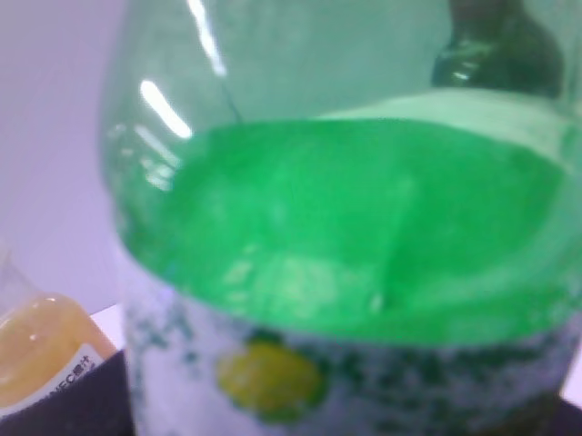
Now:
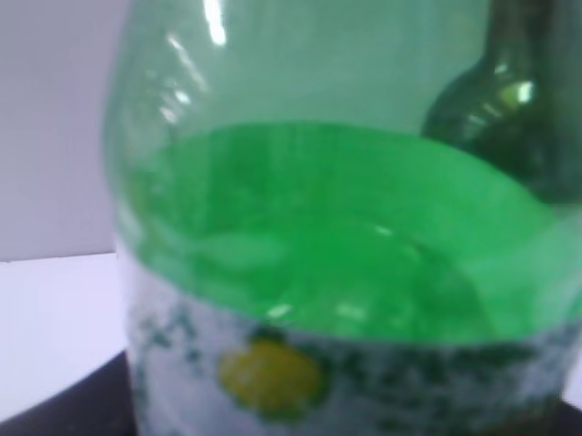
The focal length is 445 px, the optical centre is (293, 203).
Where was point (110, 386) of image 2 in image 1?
on the gripper
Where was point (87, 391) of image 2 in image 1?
on the gripper
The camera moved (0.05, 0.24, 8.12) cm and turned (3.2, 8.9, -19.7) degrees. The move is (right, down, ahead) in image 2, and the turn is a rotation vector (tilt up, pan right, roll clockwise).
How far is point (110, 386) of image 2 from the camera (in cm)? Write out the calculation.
Match in image 1: it moves with the camera, so can't triangulate
Estimated depth ≈ 7.4 cm
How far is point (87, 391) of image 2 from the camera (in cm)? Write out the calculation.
Match in image 1: it moves with the camera, so can't triangulate
Estimated depth ≈ 7.2 cm
